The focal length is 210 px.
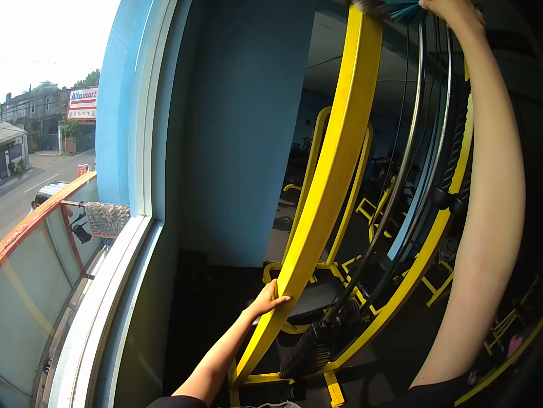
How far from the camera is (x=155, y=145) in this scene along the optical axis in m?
0.975

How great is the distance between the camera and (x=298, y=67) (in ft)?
4.566

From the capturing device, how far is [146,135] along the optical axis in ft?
3.051

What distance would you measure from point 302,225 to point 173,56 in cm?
105.4

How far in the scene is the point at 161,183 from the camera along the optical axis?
1.082 m

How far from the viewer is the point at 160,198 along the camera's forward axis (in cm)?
111.9

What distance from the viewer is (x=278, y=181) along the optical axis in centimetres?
188.4

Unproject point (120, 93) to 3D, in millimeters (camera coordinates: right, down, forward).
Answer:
(-1164, -874, 1156)

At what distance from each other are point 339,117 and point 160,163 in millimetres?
1009

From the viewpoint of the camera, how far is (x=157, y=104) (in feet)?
2.888

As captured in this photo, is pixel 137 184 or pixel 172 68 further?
pixel 137 184

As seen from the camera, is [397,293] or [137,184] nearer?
[397,293]

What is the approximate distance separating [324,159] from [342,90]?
14.9 centimetres

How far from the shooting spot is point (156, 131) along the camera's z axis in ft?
3.105

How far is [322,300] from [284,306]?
936 millimetres

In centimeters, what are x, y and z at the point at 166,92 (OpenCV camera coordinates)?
(-53.4, -57.7, 87.3)

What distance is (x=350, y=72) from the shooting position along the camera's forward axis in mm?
326

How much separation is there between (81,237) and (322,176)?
70.01 inches

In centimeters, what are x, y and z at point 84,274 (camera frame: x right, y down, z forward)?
(-170.4, 68.5, 127.6)

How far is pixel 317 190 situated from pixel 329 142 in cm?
10.1
